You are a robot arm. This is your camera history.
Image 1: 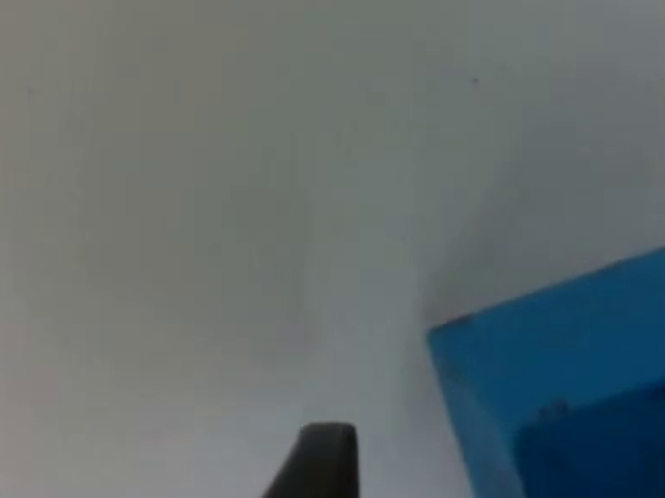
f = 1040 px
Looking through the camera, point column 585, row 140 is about 15 cm away.
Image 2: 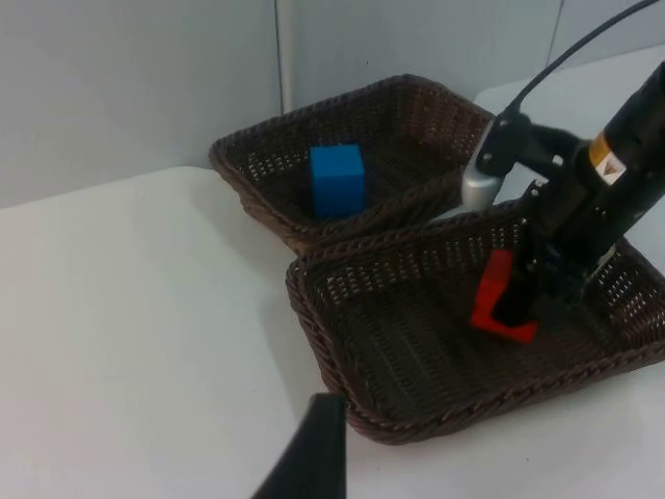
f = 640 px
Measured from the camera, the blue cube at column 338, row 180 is 62 cm away.
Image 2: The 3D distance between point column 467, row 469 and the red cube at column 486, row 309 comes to 12 cm.
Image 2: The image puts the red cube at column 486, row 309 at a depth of 51 cm.
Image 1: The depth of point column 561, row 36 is 15 cm.
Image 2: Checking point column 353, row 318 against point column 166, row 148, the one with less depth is point column 353, row 318.
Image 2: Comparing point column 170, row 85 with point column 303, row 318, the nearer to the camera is point column 303, row 318.
